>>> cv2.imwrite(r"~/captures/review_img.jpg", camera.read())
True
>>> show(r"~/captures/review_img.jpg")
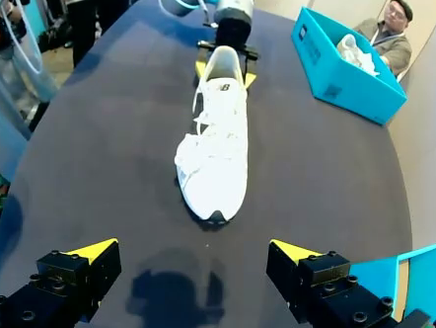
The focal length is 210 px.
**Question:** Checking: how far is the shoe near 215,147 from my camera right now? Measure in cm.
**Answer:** 27.9 cm

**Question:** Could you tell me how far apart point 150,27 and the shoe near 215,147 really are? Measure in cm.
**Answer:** 54.3 cm

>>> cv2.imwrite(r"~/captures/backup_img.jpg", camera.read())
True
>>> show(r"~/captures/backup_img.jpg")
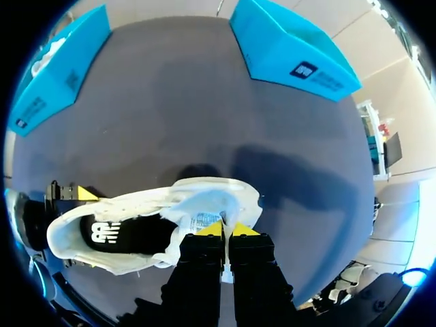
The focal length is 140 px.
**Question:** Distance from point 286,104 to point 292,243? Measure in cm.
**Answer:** 30.5 cm

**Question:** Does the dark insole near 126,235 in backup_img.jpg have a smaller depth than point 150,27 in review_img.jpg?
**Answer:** yes

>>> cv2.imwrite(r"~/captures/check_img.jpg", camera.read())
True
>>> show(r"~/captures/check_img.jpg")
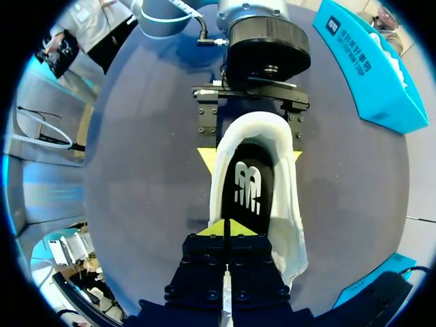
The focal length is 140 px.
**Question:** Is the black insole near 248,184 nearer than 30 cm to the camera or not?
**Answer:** yes

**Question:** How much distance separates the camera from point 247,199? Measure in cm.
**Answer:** 15.3 cm

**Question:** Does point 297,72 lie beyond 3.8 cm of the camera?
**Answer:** yes

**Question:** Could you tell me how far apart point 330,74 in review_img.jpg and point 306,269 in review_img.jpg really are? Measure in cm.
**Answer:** 49.7 cm

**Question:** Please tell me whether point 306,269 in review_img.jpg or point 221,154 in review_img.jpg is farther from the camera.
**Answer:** point 221,154 in review_img.jpg

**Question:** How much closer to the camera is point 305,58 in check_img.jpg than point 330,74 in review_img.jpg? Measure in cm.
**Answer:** 34.9 cm

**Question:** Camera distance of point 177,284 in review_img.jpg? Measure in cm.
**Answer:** 25.7 cm

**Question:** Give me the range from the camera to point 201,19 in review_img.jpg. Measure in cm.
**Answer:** 60.5 cm

